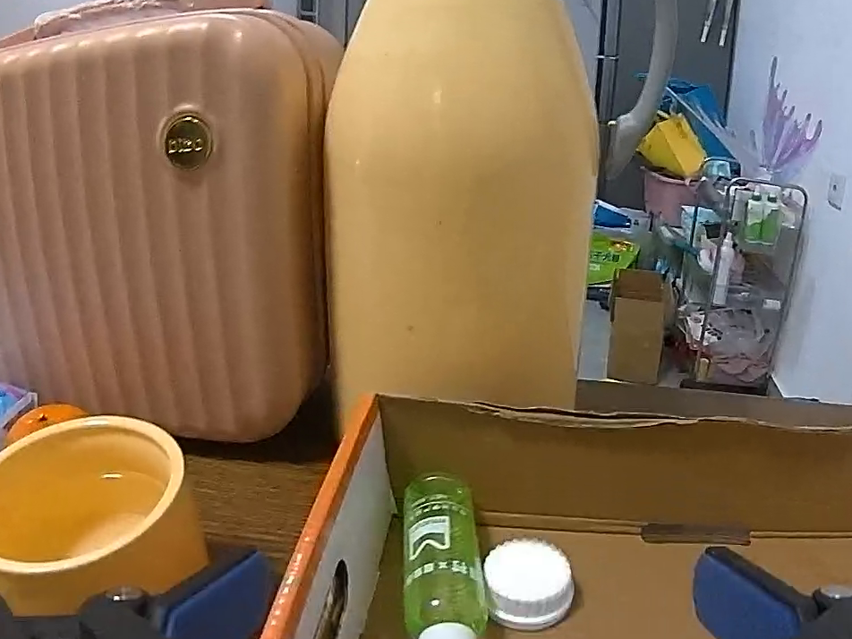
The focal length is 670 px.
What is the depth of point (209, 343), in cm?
31.9
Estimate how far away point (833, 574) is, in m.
0.293
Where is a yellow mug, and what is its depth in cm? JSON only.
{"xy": [84, 508], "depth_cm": 25.3}
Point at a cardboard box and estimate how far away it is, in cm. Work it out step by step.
Location: (642, 306)
Endpoints: (611, 323), (665, 329)
Apparent size = √((665 - 611)² + (329 - 323)²) = 54 px
True size ≈ 16.8 cm
Depth = focal length × true size / apparent size = 670 × 16.8 / 54 = 208.4 cm
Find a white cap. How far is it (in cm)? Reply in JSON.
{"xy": [527, 573], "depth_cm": 27.3}
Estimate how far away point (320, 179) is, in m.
0.313
